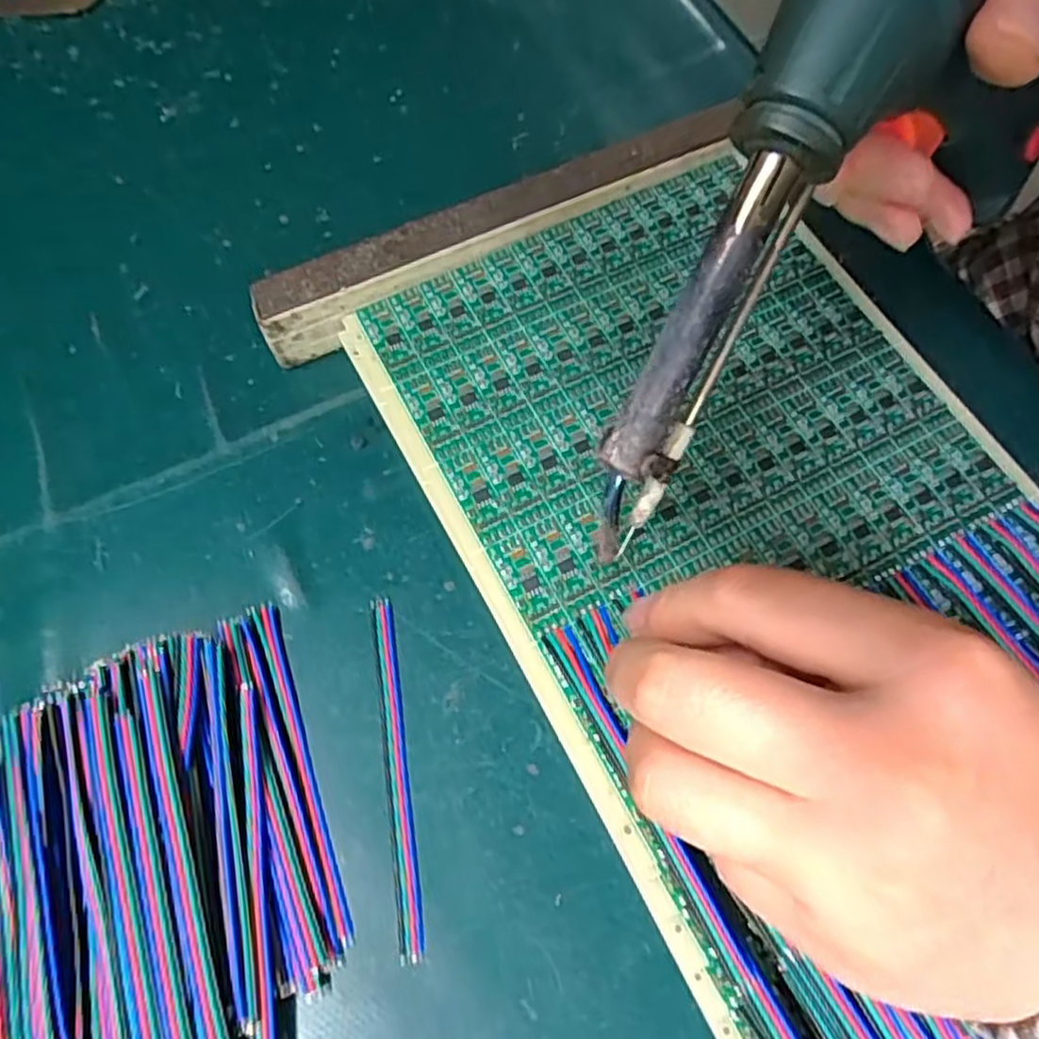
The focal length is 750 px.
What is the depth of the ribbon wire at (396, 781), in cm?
21.7
